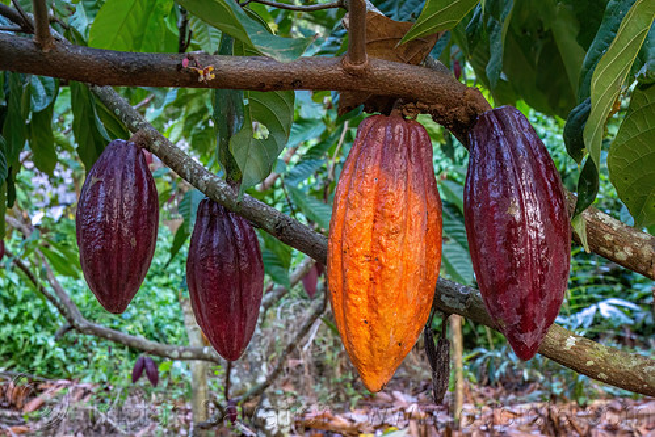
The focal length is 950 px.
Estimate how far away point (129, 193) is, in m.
0.867
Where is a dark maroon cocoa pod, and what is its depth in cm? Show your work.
Position in the image: (516, 227)
Endpoints: (503, 106), (532, 356)
Size in the image = sqrt((532 - 503)^2 + (356 - 106)^2) = 252 px
True size: about 18.4 cm
Distance from the camera = focal length * true size / size in the image = 950 * 18.4 / 252 = 69.4 cm
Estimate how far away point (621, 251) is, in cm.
84.3
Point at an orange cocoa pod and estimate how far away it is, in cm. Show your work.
Position in the image: (385, 244)
Endpoints: (374, 389), (393, 116)
Size in the image = sqrt((393 - 374)^2 + (389 - 116)^2) = 274 px
True size: about 19.9 cm
Distance from the camera = focal length * true size / size in the image = 950 * 19.9 / 274 = 69.0 cm
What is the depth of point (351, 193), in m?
0.698
